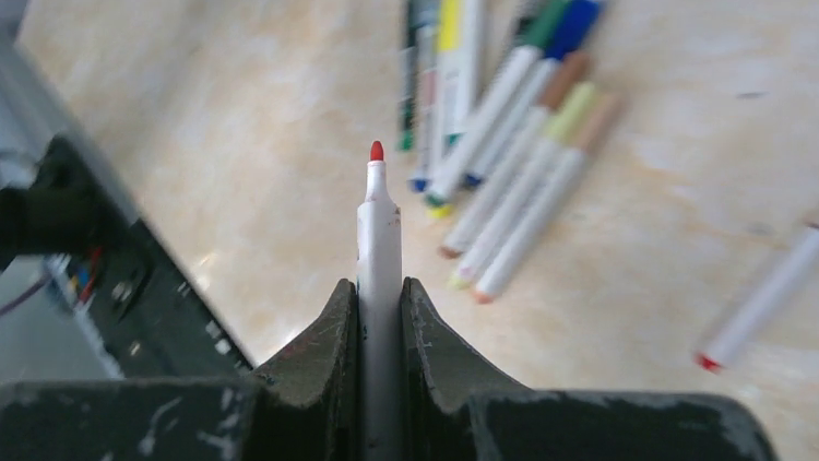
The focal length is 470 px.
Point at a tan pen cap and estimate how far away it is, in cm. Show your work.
Location: (572, 70)
Opposite edges: (547, 108), (584, 52)
Size in pixels = sqrt((584 - 547)**2 + (108 - 52)**2) = 67 px
Actual size ~ 3.1 cm
Depth = focal length * actual size / size in pixels = 470 * 3.1 / 67 = 21.7 cm
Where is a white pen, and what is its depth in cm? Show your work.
Location: (562, 177)
Opposite edges: (480, 301), (617, 96)
Size in pixels = sqrt((617 - 480)**2 + (301 - 96)**2) = 247 px
Actual size ~ 12.1 cm
Depth = focal length * actual size / size in pixels = 470 * 12.1 / 247 = 23.0 cm
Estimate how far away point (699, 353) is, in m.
0.21
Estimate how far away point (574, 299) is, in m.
0.24
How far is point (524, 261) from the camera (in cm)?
24.8
